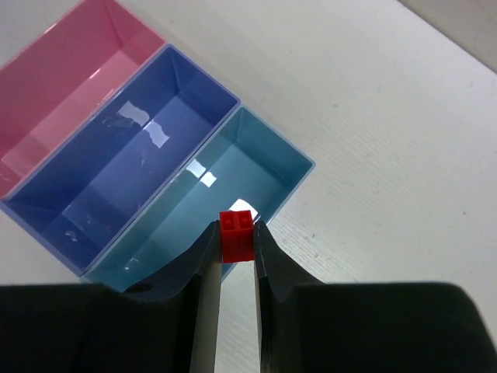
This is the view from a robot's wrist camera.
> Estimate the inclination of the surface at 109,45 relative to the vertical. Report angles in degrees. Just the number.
1
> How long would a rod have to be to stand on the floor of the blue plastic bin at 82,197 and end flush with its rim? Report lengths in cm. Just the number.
7
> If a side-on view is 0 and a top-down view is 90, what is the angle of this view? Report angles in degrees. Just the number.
77
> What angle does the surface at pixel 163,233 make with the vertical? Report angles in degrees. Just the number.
89
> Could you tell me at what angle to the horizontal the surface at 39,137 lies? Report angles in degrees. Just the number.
1
